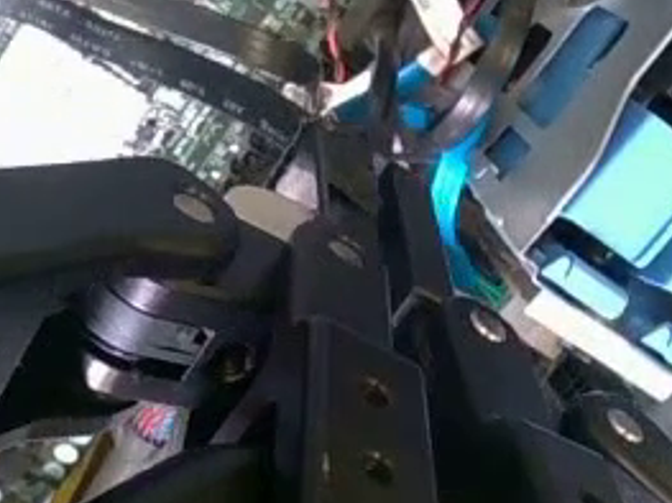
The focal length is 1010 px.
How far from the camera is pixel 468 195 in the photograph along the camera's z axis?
0.241 m

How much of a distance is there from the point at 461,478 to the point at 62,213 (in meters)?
0.049

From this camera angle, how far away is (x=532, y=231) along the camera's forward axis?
0.208 m

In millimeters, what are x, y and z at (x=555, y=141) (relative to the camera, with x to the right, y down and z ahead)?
(47, -24, 220)

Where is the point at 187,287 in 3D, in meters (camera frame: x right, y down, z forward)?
(-0.015, 0.004, 0.105)

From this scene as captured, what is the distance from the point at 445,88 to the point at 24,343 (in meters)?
0.161

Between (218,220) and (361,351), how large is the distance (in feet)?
0.079

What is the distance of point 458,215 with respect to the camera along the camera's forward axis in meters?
0.246

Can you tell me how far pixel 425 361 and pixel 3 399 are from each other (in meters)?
0.050

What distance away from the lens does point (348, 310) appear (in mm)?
110

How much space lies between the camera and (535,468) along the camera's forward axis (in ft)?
0.307

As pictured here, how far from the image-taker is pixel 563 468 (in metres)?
0.095

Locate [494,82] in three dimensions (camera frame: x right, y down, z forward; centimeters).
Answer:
(3.5, -3.7, 22.2)

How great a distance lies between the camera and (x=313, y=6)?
1.030ft

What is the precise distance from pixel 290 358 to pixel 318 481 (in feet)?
0.063

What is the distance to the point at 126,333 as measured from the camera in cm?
10.4

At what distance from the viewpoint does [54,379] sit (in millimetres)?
101

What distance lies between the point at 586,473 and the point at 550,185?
0.122 m
